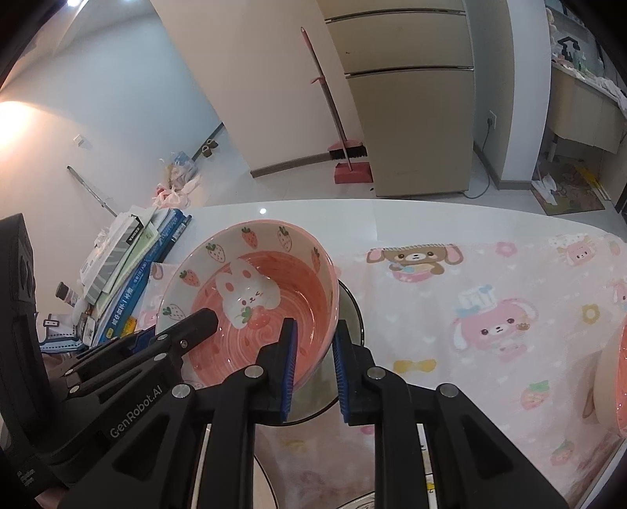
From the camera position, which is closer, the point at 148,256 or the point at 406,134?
the point at 148,256

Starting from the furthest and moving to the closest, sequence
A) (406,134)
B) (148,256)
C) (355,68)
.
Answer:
(406,134)
(355,68)
(148,256)

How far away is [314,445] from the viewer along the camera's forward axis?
154 millimetres

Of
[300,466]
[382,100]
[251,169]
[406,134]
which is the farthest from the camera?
[251,169]

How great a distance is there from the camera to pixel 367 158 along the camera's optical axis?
48.20 inches

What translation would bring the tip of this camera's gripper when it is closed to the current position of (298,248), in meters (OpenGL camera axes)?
(-0.010, 0.046, -0.015)

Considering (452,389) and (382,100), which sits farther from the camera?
(382,100)

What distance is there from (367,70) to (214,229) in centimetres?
80.3

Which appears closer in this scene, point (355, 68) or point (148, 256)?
point (148, 256)

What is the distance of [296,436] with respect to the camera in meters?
0.162

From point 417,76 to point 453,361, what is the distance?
3.062ft

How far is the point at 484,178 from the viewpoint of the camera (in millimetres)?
1087

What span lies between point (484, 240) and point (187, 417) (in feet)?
0.883

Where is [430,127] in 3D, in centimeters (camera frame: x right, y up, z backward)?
(48.5, 56.8, -79.6)

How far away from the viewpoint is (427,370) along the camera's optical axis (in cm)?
16.2

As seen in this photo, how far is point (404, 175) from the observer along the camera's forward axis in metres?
1.048

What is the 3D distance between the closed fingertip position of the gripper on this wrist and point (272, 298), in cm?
5.6

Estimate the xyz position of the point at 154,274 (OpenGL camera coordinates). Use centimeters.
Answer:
(-25.9, -1.7, -33.0)

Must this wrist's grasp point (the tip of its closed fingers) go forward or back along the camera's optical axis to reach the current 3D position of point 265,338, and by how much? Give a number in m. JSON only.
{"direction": "forward", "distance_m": 0.040}

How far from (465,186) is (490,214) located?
1.046 meters

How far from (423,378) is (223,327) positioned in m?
0.161

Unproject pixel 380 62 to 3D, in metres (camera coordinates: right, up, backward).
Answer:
(0.242, 0.726, -0.610)

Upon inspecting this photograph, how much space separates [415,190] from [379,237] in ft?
3.420

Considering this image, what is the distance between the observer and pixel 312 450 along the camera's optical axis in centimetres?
15.2

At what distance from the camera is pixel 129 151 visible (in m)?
1.689

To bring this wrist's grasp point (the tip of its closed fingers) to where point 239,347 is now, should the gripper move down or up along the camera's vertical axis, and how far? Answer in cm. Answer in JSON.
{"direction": "down", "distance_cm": 2.6}

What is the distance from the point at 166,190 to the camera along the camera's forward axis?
2127mm
